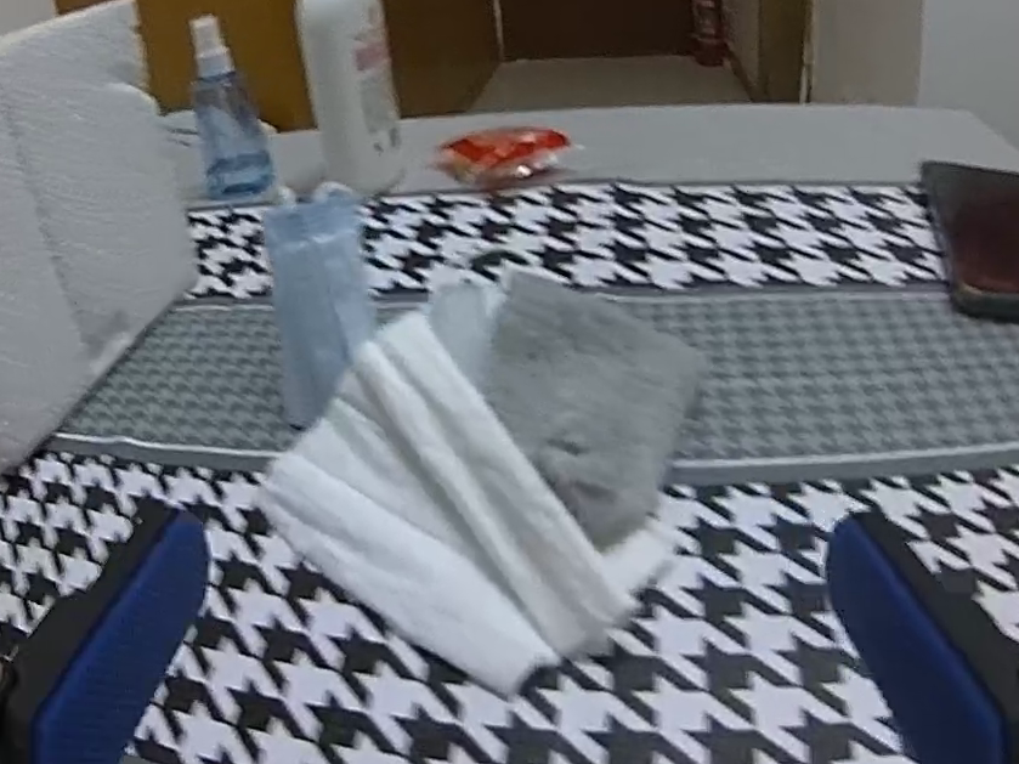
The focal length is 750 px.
Query: The black phone won't move. To reach it, does the small blue spray bottle at <224, 115> go up or down in the image?
1) down
2) up
Result: 1)
Query: Find the folded white towel at <447, 507> in the image. Is the small blue spray bottle at <224, 115> to the right or left of it?
1) left
2) right
Result: 1)
Query: The black phone is fixed. To meet it, should the small blue spray bottle at <224, 115> go farther from the camera or closer to the camera? Pick one of those two.
1) farther
2) closer
Result: 2)
Query: To get to the folded white towel at <447, 507>, which way along the depth axis does the black phone move, closer to the camera or farther from it?
1) farther
2) closer
Result: 2)
Query: Would you say the white pump bottle at <349, 43> is closer to the viewer than the grey cloth at <586, 402>, or farther from the viewer?
1) closer
2) farther
Result: 2)
Query: which direction does the small blue spray bottle at <224, 115> need to be dragged to reach the red snack packet at <500, 152>, right or left?
1) right
2) left
Result: 1)
Query: In the photo, compared with the black phone, is the grey cloth at <586, 402> down or up?
1) down
2) up
Result: 1)
Query: For the pale blue packet at <320, 300> to reach the location of the black phone at <1007, 237>, what distances along the camera's left/right, up/down and forward/back are needed?
1) 320 mm right, then 32 mm down, then 74 mm forward
2) 320 mm left, then 32 mm down, then 74 mm forward
3) 320 mm left, then 32 mm up, then 74 mm forward
4) 320 mm right, then 32 mm up, then 74 mm forward
Result: 4)
